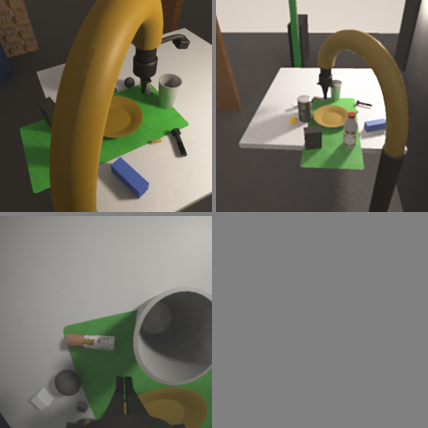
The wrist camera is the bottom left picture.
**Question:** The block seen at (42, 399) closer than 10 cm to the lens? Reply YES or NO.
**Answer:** NO

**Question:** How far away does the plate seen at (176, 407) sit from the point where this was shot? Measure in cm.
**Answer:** 21.0

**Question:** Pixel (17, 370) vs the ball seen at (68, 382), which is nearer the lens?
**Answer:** ball seen at (68, 382)

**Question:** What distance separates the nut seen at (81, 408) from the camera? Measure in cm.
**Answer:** 23.1

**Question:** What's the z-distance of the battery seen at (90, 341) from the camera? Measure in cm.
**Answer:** 19.0

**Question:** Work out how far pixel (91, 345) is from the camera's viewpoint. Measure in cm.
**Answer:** 19.0

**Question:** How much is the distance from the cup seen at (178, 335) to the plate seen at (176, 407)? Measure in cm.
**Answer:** 15.2

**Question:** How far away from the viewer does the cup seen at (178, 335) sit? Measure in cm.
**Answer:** 15.3

